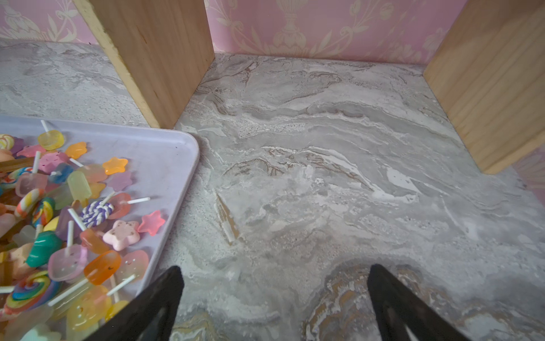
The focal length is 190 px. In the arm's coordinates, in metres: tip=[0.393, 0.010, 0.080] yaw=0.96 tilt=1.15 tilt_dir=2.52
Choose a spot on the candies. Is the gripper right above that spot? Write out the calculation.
Candies: at (73, 224)
Spot straight below the gripper: (271, 297)
Offset right in the picture ≈ -0.162 m
Offset up in the picture ≈ 0.042 m
Picture right, in the arm's axes = (cos(yaw), sin(yaw)) = (cos(0.96), sin(0.96)) = (0.574, 0.819)
Picture up, in the arm's axes = (-sin(yaw), cos(yaw)) = (-0.819, 0.574)
Move = offset right × picture right + offset up × picture up = -0.162 × (0.574, 0.819) + 0.042 × (-0.819, 0.574) = (-0.127, -0.109) m
New position = tip + move = (0.393, 0.010) + (-0.127, -0.109) = (0.266, -0.099) m
Distance to move = √((-0.127)² + (-0.109)²) = 0.167 m
Lined up (within 0.02 m)? 0.167 ≥ 0.02, so no
